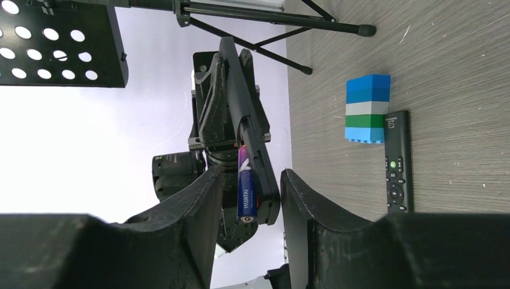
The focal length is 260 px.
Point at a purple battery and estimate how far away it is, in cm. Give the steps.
Position in the image: (246, 197)
Opposite edges: (247, 152), (247, 223)
Apparent span = 223 - 152 = 71 px
True span: about 3.9 cm
Distance = focal length * true span / apparent span = 260 * 3.9 / 71 = 14.3 cm
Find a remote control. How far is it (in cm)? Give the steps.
Position in the image: (397, 132)
Opposite edges: (385, 162), (410, 161)
Apparent span = sqrt((410 - 385)^2 + (162 - 161)^2) = 25 px
True span: about 3.3 cm
Distance = focal length * true span / apparent span = 260 * 3.3 / 25 = 34.3 cm
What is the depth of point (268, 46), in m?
0.830
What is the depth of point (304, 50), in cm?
66.3
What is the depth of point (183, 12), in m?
0.430
